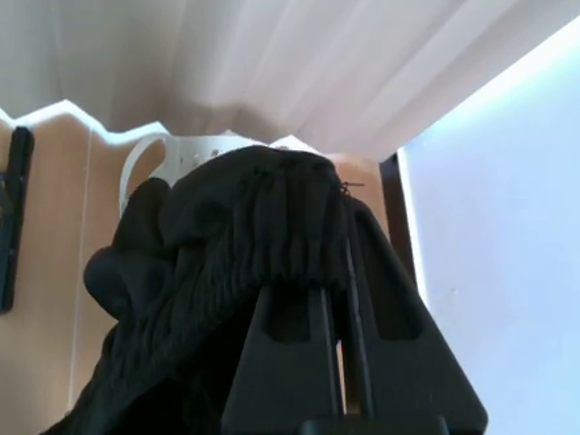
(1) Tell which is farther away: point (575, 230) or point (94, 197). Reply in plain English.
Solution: Given point (575, 230) and point (94, 197), the farther one from the lens is point (94, 197).
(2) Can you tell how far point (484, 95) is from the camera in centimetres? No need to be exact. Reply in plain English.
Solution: The z-distance from the camera to point (484, 95) is 100 cm.
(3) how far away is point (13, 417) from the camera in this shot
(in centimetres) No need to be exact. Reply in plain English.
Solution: In this image, the depth of point (13, 417) is roughly 82 cm.
